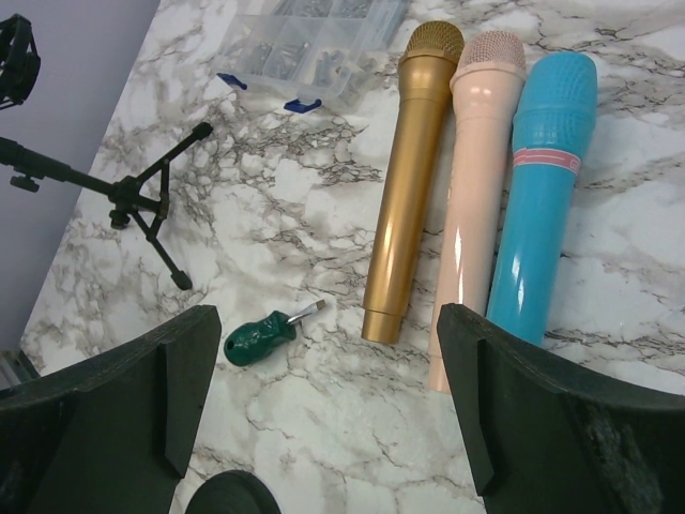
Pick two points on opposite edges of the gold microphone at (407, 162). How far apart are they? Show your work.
Real size: about 23.0 cm
Opposite edges: (369, 340), (438, 22)
Size in the image = sqrt((438 - 369)^2 + (340 - 22)^2) = 325 px
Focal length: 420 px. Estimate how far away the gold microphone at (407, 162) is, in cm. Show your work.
Distance = focal length * real size / size in the image = 420 * 23.0 / 325 = 29.7 cm
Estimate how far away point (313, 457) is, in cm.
31.5
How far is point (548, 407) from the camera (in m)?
0.070
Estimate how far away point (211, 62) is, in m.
0.540
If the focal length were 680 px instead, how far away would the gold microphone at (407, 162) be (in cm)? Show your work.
Distance = focal length * real size / size in the image = 680 * 23.0 / 325 = 48.1 cm
